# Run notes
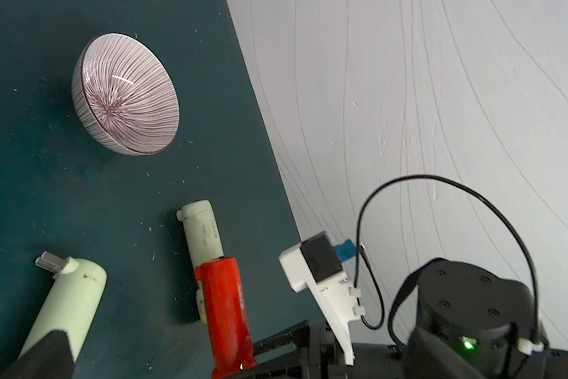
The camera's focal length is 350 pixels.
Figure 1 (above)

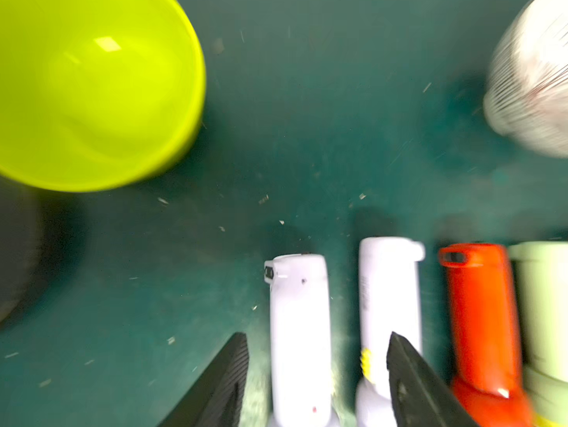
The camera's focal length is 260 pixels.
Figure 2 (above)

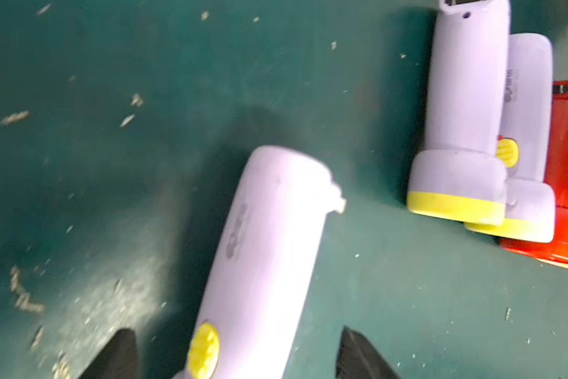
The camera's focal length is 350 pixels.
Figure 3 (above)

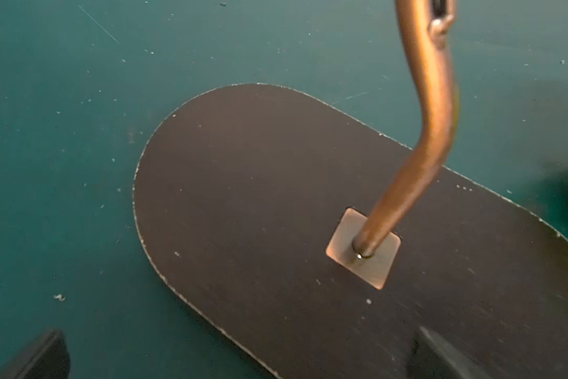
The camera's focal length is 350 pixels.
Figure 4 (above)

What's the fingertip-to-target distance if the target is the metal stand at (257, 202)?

Roughly 7.5cm.

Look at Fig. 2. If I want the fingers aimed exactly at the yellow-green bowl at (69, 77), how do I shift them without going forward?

15.0cm left / 7.9cm up.

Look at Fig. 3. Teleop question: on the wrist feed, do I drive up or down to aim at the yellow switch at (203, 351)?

Down.

